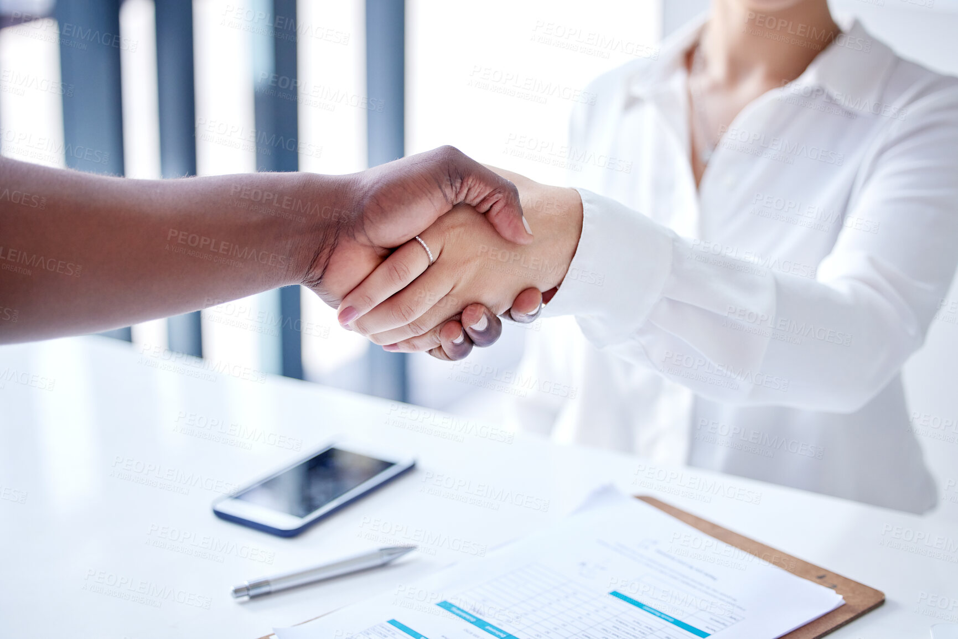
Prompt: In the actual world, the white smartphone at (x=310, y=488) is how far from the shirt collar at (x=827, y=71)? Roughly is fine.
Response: About 57 cm apart.

